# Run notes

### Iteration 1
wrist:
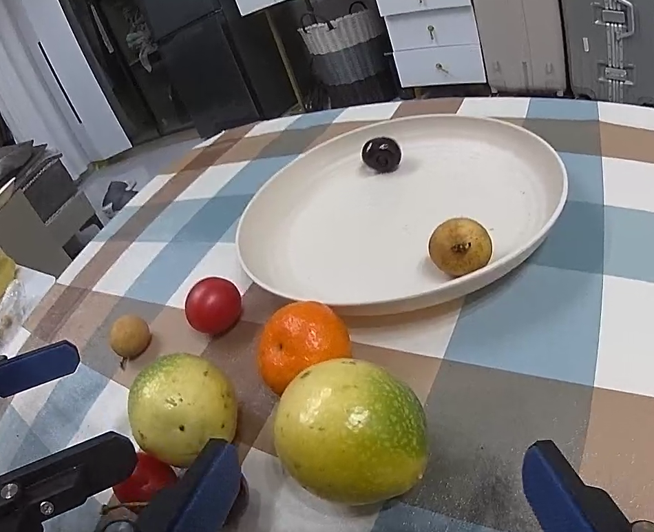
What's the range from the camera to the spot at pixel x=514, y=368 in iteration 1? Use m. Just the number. 0.154

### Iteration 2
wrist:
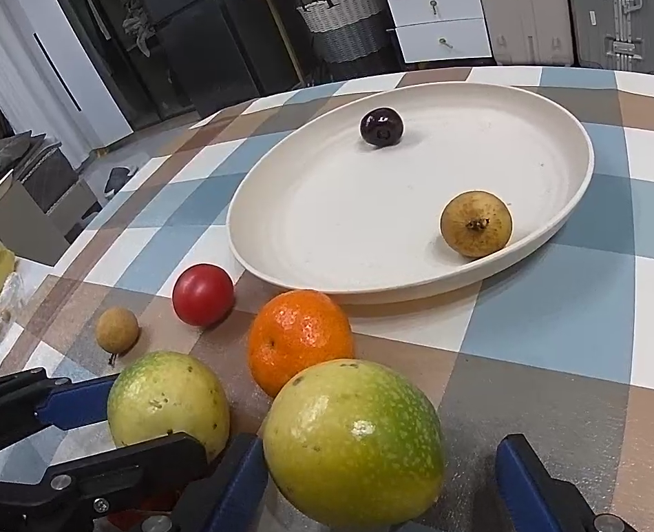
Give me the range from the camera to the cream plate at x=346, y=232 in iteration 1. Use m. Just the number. 0.261

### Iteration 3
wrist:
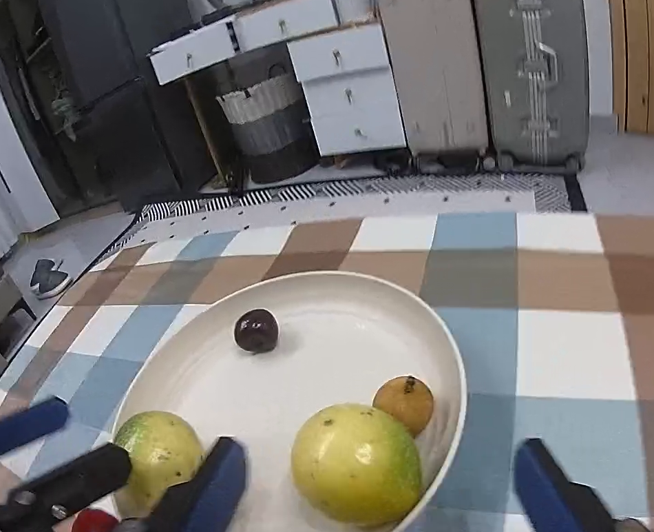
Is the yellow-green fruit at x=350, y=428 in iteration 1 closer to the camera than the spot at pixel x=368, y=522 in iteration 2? No

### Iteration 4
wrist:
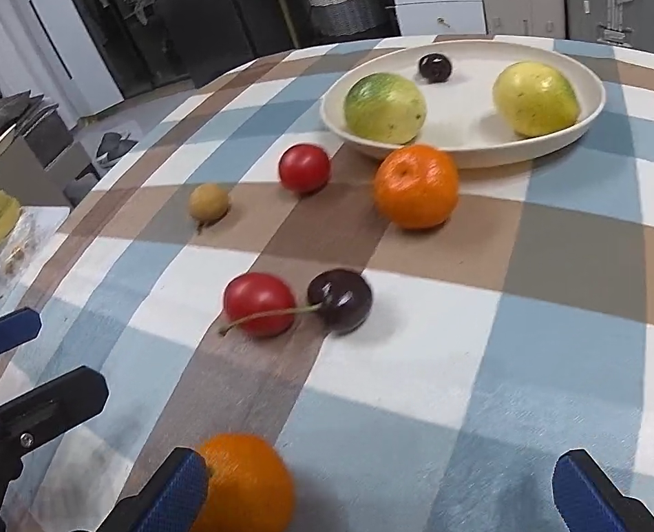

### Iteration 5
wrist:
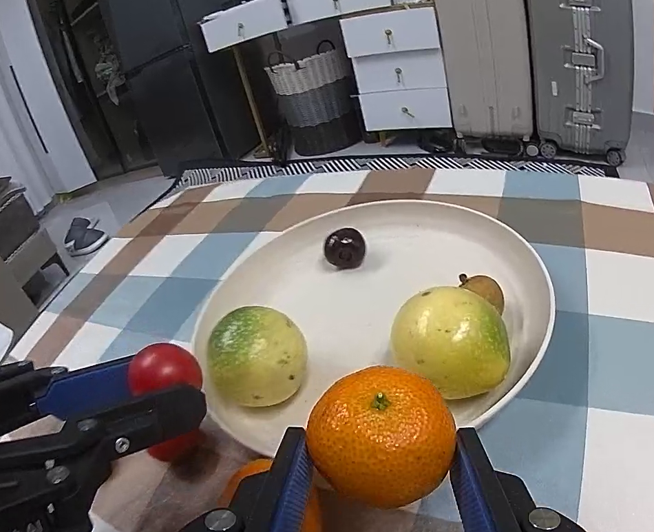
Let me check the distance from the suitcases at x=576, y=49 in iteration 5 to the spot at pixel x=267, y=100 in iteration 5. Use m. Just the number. 1.368
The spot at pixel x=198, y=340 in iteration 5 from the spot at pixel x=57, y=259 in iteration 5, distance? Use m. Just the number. 1.768
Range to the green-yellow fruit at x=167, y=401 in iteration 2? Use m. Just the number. 0.127
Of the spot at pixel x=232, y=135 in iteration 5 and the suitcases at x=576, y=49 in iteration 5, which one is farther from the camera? spot at pixel x=232, y=135 in iteration 5
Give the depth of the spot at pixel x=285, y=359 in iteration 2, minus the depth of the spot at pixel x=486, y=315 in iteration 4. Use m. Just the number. -0.027
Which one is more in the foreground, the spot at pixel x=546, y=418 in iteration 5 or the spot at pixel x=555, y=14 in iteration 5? spot at pixel x=546, y=418 in iteration 5
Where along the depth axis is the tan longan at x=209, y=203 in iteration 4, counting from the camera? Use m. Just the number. 0.260
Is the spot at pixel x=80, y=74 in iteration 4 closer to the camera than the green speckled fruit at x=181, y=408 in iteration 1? No
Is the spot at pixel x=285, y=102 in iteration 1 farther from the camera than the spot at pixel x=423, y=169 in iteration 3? Yes
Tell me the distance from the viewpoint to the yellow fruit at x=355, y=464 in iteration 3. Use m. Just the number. 0.136
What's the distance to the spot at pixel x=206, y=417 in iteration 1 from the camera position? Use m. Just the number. 0.148
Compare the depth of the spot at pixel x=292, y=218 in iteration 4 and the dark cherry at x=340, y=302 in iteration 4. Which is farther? spot at pixel x=292, y=218 in iteration 4
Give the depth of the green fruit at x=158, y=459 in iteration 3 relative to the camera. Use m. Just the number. 0.160
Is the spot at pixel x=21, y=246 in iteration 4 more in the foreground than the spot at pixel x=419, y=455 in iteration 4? No
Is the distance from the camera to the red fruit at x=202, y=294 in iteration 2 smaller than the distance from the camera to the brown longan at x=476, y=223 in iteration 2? No
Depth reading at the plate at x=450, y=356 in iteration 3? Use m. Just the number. 0.189
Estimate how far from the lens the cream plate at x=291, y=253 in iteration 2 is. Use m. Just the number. 0.224
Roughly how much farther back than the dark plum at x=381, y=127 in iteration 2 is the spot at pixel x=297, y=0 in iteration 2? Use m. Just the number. 1.465
